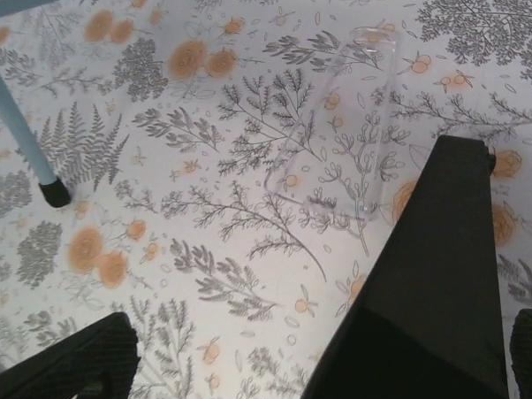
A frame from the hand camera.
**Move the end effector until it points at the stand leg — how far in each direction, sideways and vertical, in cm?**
25.1 left, 1.4 up

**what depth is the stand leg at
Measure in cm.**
29.0

